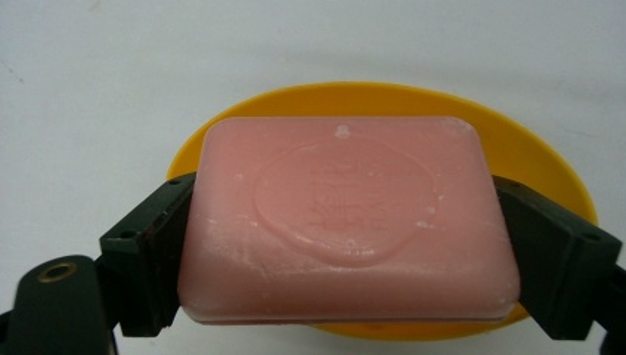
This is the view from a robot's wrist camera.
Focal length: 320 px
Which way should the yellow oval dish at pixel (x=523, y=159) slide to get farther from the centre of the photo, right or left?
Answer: right
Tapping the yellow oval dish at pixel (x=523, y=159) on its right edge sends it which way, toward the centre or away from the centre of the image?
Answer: toward the centre
